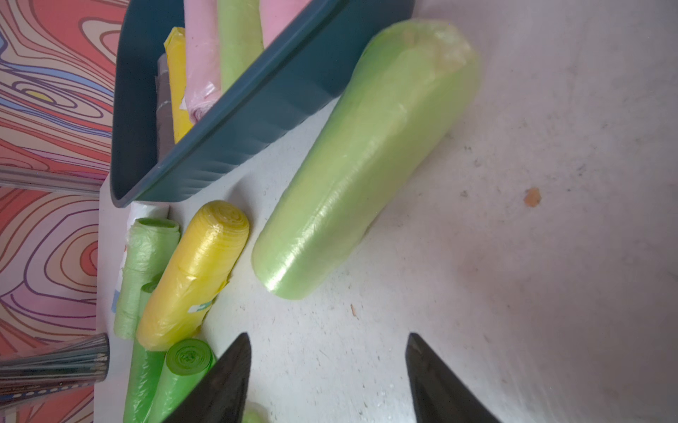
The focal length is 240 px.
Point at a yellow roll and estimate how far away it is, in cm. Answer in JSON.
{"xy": [210, 247], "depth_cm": 20.1}
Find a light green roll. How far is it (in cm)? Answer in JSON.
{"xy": [415, 81], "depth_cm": 10.1}
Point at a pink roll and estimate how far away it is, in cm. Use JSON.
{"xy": [274, 22], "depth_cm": 15.9}
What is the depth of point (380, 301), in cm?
14.4
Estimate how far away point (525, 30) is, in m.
0.112
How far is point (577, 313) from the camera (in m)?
0.095
